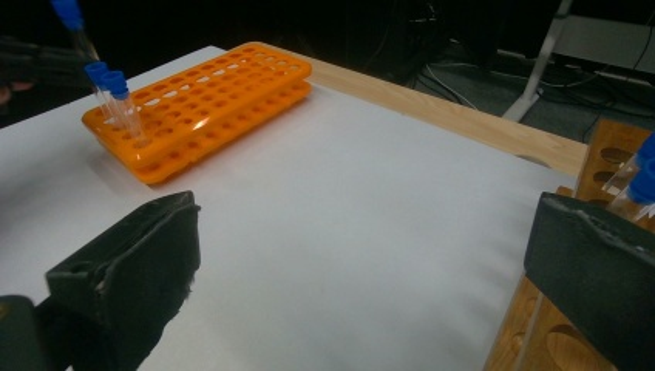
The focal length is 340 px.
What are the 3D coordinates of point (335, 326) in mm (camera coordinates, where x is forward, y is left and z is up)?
(231, -6, -98)

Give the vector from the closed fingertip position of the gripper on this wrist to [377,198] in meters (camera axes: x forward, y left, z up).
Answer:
(0.205, -0.039, -0.006)

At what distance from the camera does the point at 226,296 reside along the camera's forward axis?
0.252m

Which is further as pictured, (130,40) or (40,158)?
(130,40)

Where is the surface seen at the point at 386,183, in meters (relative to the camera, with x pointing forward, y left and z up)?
(0.332, -0.059, 0.002)

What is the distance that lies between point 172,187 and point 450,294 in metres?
0.276

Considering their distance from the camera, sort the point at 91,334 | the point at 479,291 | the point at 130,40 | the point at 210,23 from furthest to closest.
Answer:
the point at 210,23, the point at 130,40, the point at 479,291, the point at 91,334

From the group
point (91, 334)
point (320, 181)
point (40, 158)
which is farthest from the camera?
point (40, 158)

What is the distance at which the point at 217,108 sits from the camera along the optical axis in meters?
0.357

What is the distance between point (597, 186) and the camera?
199 mm

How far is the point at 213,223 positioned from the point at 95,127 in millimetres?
170

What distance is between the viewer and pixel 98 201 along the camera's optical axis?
33.1cm

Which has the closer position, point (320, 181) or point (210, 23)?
point (320, 181)

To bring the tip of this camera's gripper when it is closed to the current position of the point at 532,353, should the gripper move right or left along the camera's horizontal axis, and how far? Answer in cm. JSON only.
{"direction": "right", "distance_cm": 7.4}

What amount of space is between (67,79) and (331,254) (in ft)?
0.875

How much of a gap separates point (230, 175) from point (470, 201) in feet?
0.779

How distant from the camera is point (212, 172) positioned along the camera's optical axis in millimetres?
355

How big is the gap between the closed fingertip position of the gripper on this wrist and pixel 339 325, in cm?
15.1

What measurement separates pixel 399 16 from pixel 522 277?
1.456 m

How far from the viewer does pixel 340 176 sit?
34.1 centimetres

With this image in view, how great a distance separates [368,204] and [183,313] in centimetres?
17.6

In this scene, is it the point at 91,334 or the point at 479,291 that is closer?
the point at 91,334

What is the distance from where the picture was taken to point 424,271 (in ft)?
0.852

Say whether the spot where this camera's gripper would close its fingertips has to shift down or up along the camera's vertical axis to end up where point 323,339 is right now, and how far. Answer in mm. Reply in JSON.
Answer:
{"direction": "down", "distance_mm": 98}

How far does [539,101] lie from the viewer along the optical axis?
1565 mm

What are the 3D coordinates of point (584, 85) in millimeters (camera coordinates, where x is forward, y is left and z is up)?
(1646, -1275, 490)

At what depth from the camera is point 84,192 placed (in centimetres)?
34.1
